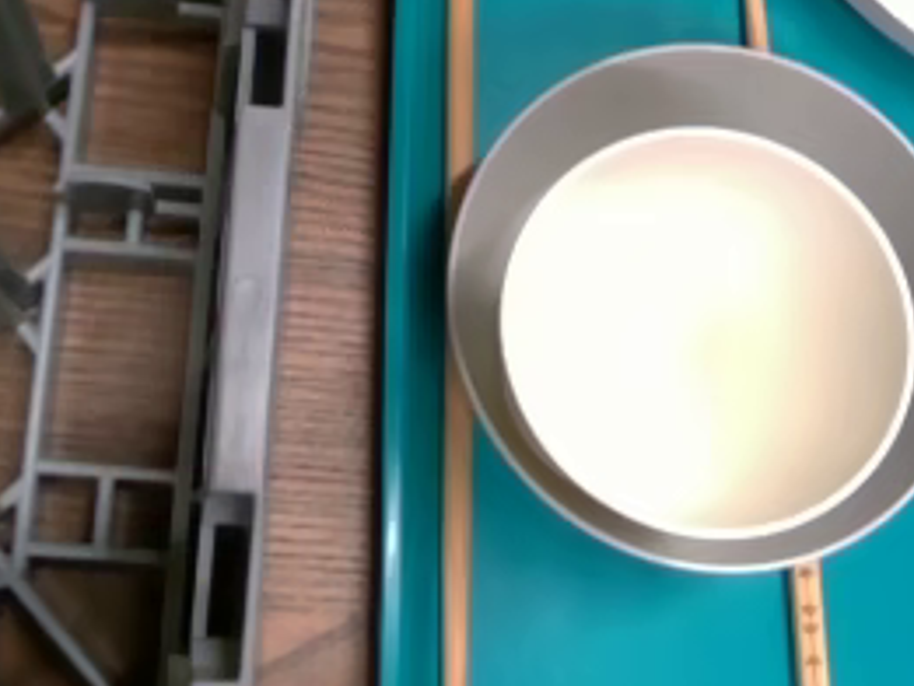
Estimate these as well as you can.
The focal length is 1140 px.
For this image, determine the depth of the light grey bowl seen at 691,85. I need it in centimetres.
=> Approximately 26.0 cm.
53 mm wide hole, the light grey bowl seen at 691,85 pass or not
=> No.
